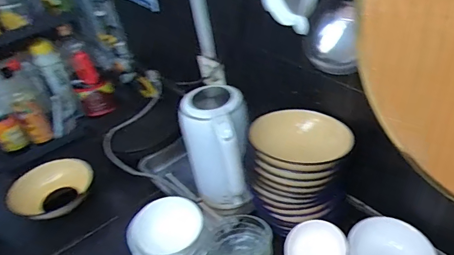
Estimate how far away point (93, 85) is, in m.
1.141
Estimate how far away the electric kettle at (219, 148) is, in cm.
88.2
